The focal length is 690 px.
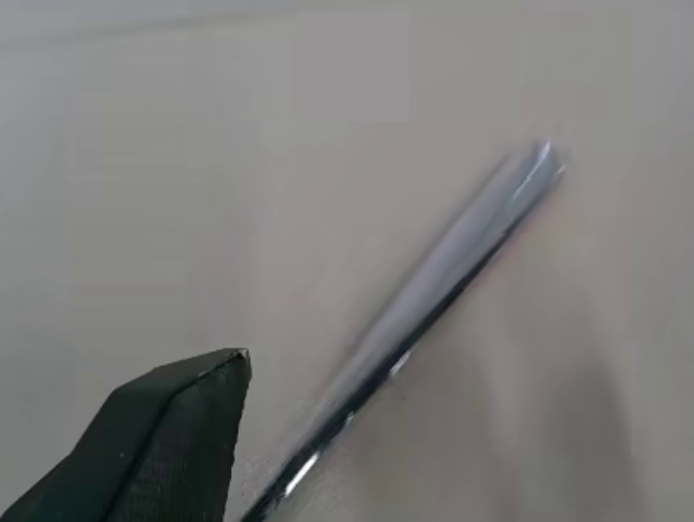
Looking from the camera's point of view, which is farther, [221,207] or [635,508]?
[221,207]

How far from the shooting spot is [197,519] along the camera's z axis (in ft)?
0.26

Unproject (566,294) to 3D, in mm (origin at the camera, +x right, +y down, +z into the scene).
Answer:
(42, 6, 129)

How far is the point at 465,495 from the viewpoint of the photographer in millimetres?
113

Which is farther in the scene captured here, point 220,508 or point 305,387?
point 305,387

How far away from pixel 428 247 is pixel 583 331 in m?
0.03

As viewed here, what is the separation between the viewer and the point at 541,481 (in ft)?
0.37

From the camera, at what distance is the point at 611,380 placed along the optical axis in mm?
119

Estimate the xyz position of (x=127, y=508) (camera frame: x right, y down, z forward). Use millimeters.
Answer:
(-20, 23, 63)

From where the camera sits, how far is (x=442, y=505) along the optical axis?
0.11 metres

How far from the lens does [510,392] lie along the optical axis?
0.396 ft

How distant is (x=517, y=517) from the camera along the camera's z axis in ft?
0.36

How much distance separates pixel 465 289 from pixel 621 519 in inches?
1.96

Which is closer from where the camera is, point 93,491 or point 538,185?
point 93,491

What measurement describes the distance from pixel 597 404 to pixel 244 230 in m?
0.08

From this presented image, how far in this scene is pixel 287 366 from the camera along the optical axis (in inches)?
4.99

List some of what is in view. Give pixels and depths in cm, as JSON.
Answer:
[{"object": "spoon", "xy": [427, 293], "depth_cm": 13.2}]

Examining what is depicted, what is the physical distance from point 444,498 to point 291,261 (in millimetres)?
54
